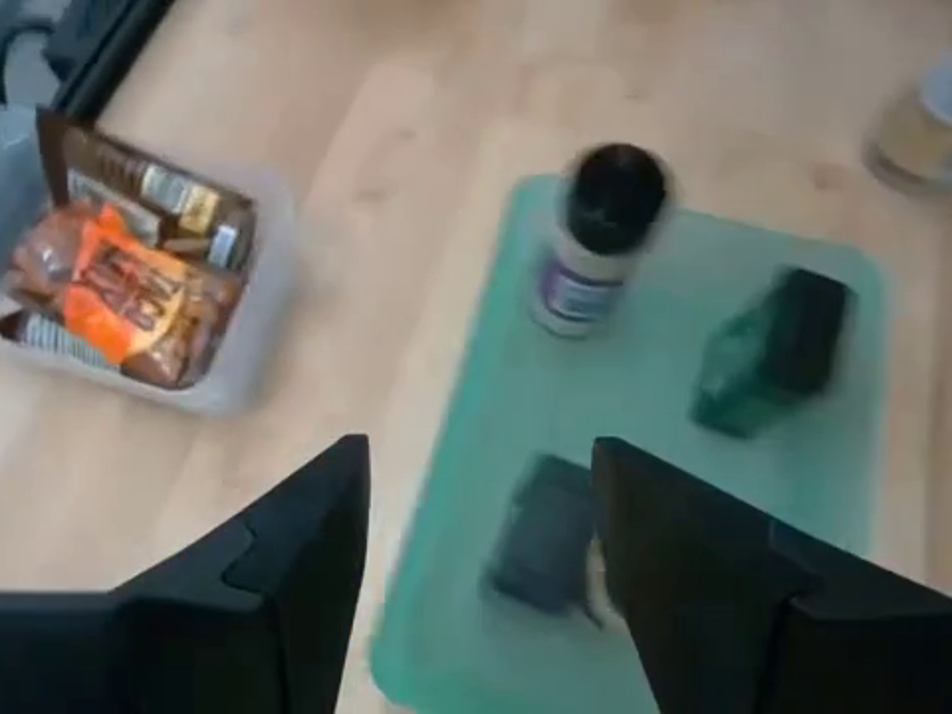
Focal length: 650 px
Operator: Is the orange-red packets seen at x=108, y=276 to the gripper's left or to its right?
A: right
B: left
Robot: B
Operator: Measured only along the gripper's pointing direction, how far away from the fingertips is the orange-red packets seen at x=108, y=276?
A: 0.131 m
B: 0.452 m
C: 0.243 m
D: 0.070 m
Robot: C
